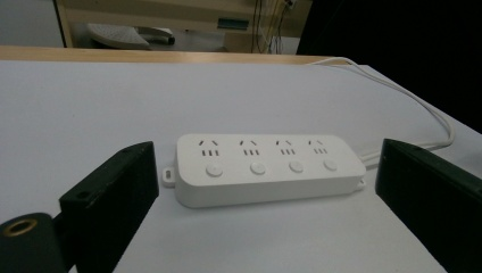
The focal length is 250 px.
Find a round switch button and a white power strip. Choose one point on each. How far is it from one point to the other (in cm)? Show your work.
Round switch button: at (213, 167), depth: about 22.0 cm
White power strip: at (237, 168), depth: about 22.8 cm
Gap across the image: about 2.1 cm
Depth gap = 22.8 - 22.0 = 0.8 cm
Straight-line distance = sqrt(gap across the image^2 + depth gap^2) = sqrt(2.1^2 + 0.8^2) = 2.2 cm
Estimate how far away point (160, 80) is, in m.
0.38
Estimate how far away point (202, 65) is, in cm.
45.4
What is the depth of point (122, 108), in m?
0.31
